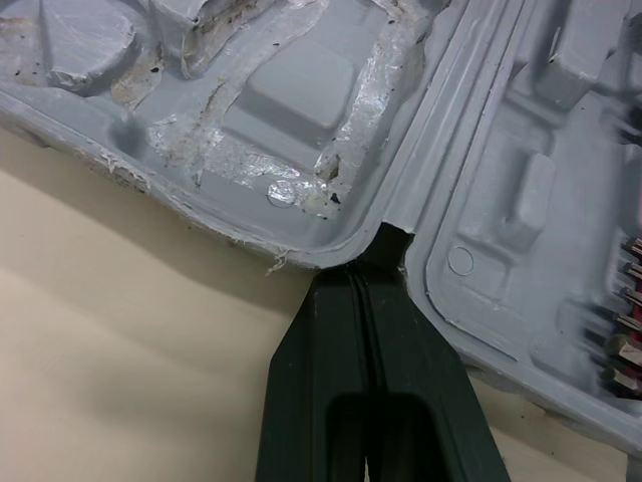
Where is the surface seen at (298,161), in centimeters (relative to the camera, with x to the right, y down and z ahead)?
(-0.6, -2.2, 10.8)

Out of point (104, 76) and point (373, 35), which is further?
point (373, 35)

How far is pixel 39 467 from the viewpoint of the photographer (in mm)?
86

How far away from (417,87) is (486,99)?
0.066 ft

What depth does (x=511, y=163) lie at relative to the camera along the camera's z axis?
11.6cm

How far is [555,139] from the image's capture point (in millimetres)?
127

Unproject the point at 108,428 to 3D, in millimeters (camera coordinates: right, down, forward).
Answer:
(-49, 43, 91)

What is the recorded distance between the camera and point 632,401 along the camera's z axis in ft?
0.307

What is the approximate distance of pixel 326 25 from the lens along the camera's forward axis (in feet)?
0.409

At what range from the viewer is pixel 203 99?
10.6 cm

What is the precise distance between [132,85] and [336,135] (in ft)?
0.181

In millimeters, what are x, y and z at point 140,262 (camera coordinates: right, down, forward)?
(-47, 6, 103)

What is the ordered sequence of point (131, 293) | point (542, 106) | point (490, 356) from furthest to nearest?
1. point (542, 106)
2. point (131, 293)
3. point (490, 356)

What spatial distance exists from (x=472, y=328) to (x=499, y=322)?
0.068 ft

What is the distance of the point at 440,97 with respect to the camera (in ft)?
0.325

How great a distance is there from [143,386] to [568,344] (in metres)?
0.110

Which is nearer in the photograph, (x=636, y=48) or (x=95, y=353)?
(x=95, y=353)

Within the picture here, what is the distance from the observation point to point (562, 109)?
0.128m

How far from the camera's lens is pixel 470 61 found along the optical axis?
107 mm

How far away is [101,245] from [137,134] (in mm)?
31

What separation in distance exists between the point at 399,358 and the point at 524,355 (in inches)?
1.49

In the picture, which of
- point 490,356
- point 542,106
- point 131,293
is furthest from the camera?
point 542,106
